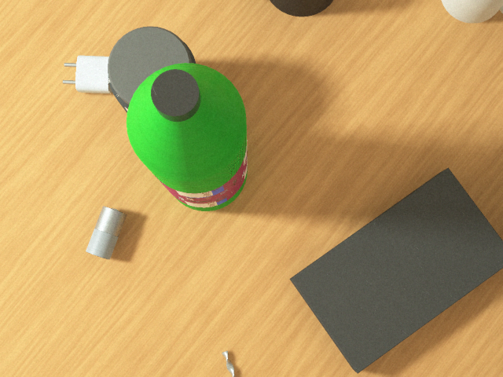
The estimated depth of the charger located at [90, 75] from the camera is 73.0 centimeters.
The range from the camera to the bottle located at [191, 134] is 46.4 centimeters.
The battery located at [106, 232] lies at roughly 70.6 centimeters from the camera.
